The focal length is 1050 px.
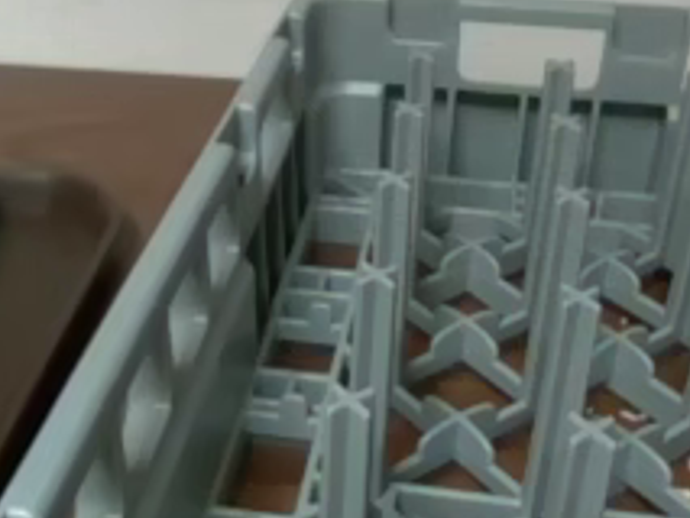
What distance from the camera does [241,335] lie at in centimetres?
34.4

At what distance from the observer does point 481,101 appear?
47.9cm

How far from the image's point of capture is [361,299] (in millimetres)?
299

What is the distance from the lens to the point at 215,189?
0.301 metres

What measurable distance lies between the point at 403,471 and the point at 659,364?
12.1 centimetres

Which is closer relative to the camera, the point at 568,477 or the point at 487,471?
the point at 568,477

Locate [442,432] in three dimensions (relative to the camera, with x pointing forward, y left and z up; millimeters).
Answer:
(335, -30, -55)

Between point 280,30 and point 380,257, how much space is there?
0.110 meters

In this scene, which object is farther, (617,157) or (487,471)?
(617,157)

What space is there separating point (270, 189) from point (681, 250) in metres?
0.172

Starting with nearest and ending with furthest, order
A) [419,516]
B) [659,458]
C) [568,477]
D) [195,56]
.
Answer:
[568,477] → [419,516] → [659,458] → [195,56]

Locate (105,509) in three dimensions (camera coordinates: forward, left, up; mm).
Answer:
(229, 53, -55)

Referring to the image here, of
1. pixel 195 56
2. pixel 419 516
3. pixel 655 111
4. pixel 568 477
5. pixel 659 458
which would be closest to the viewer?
pixel 568 477

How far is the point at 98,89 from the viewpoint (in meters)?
0.597

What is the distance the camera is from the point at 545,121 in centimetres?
43.6

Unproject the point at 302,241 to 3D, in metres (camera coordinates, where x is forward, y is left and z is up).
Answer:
(0.440, 0.018, 0.007)

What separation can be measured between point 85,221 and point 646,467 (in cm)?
26.1

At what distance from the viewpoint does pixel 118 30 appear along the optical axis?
1.998 ft

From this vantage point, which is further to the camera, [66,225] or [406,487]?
[66,225]

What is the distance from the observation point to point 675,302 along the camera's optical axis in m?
0.404

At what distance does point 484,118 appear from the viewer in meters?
0.482

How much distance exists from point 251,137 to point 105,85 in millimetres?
273

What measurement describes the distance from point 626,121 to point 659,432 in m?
0.163
